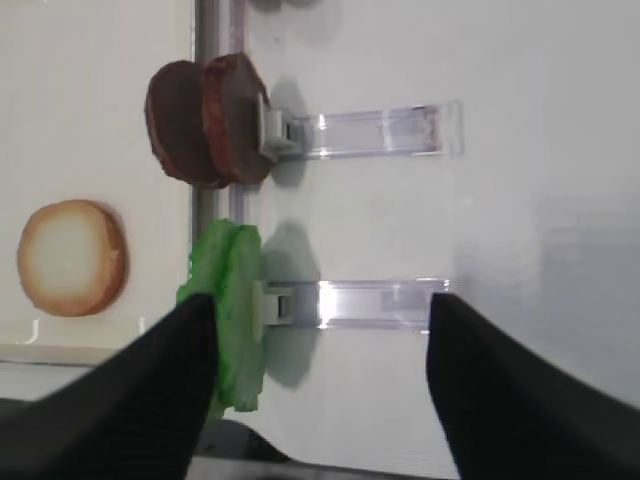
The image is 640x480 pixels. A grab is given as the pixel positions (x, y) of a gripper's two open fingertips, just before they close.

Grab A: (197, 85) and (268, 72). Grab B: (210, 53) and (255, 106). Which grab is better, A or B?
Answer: A

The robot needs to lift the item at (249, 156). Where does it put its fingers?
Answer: [[197, 101], [271, 81]]

